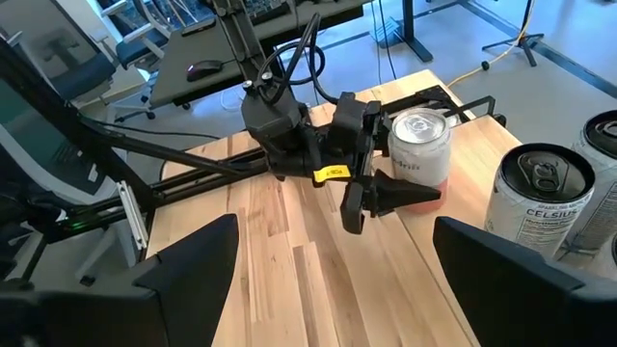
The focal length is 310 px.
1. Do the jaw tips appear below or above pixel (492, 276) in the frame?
above
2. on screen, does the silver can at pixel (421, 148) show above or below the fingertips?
above
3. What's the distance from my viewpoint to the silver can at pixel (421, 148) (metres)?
around 0.313 m
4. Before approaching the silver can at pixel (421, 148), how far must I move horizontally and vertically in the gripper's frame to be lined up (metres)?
right 0.096 m / down 0.031 m
